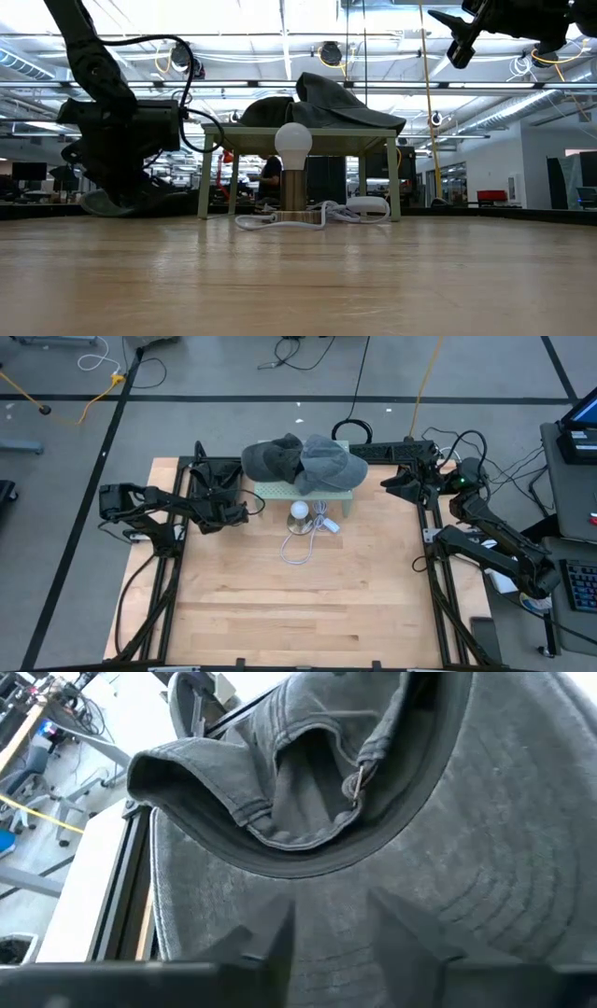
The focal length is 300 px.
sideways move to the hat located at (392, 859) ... 2.3 centimeters to the right
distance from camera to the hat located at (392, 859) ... 10.9 centimeters
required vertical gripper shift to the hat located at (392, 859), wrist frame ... 1.3 centimeters up
